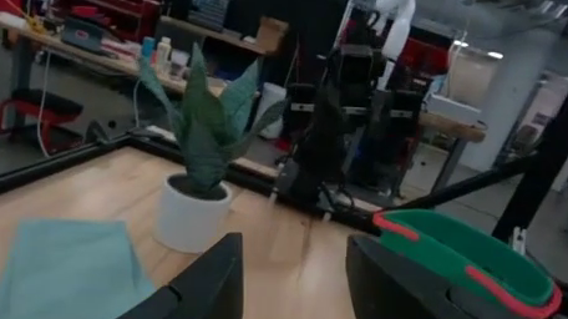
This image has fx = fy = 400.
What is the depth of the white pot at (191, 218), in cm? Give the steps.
Actual size ≈ 8.0 cm
Opposite edges: (160, 208), (222, 222)
Size in pixels = √((222 - 160)² + (222 - 208)²) = 64 px
Depth = focal length · actual size / size in pixels = 400 · 8.0 / 64 = 50.0 cm
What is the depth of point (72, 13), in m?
2.13
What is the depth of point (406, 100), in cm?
55.7
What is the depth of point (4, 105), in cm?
278.8
